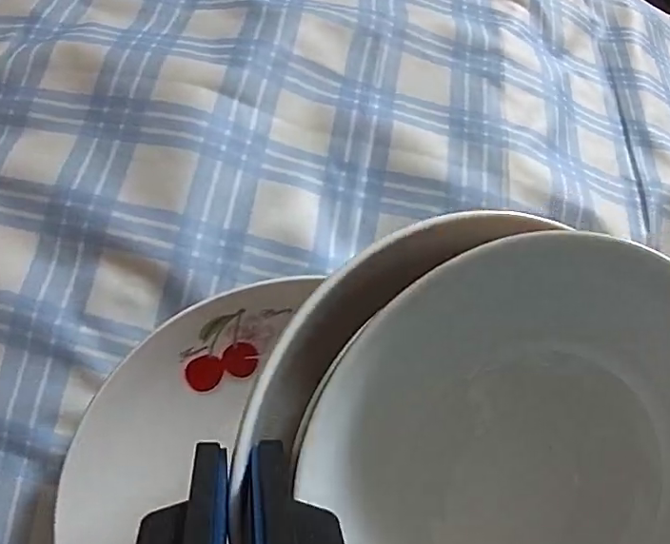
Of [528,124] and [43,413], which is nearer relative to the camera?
[43,413]

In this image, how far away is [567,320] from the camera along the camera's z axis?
0.131 meters

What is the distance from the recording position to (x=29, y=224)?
22.5cm

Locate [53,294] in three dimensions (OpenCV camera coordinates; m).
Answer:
(-0.113, 0.008, 0.217)

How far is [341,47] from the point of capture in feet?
0.963

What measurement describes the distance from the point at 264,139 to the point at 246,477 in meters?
0.185

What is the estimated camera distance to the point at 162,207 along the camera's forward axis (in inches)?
9.27

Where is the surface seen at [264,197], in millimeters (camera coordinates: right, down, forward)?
(-30, -33, 254)

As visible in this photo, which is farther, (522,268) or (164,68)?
(164,68)

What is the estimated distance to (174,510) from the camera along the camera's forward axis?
0.093m

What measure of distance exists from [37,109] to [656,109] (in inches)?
14.80

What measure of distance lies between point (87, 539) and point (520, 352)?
0.148 m

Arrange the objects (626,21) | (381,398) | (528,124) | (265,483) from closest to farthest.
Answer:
(265,483) → (381,398) → (528,124) → (626,21)

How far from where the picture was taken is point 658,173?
1.062 ft

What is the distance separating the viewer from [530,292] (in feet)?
0.416

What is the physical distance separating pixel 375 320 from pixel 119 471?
0.120 meters

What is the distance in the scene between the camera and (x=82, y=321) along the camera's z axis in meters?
0.217

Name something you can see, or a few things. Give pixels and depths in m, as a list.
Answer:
- cherry-printed plate (142, 439): 0.192 m
- blue-and-cream checked cloth (66, 118): 0.244 m
